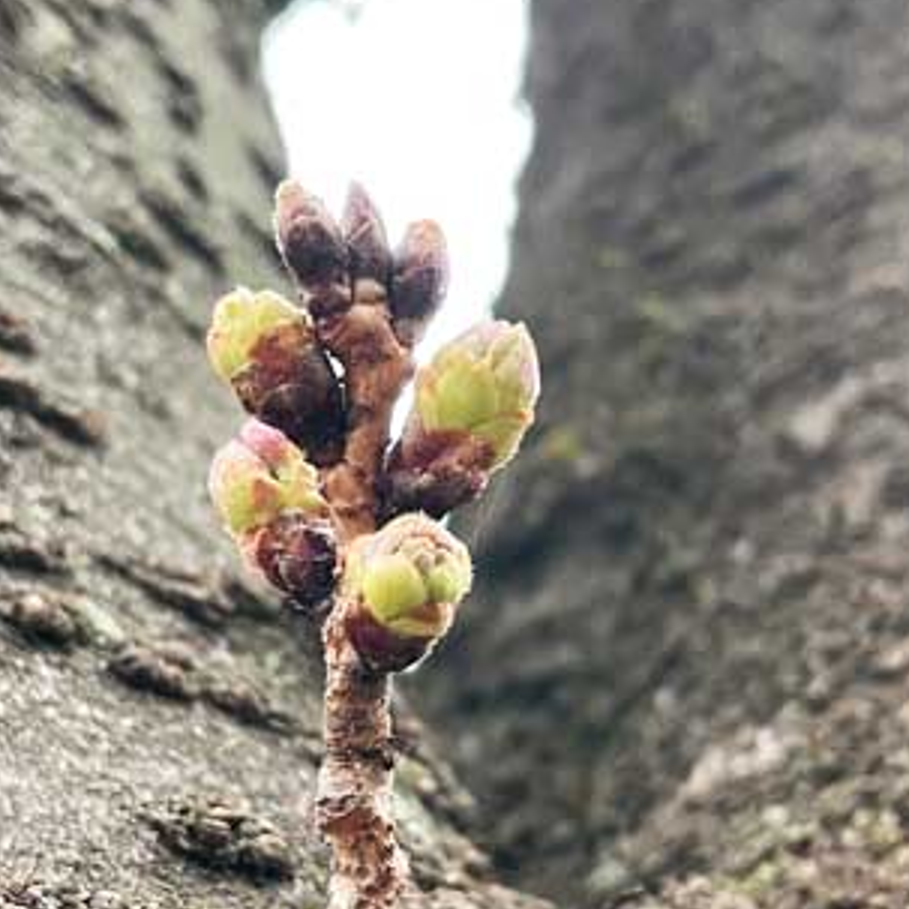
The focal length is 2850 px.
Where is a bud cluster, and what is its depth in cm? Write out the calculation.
Pixel: (328, 406)
Endpoints: (352, 190), (382, 670)
Span in the image = sqrt((382 - 352)**2 + (670 - 190)**2) = 481 px
Actual span ~ 2.2 cm
Depth = focal length * actual span / span in the image = 2850 * 2.2 / 481 = 13.0 cm
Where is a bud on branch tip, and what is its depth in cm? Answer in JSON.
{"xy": [277, 370], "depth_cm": 13.2}
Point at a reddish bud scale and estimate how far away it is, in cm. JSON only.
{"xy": [313, 250], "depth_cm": 13.3}
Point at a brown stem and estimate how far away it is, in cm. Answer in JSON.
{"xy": [367, 778], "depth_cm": 13.0}
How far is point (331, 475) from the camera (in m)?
0.133
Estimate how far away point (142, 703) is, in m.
0.170
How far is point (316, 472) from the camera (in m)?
0.134
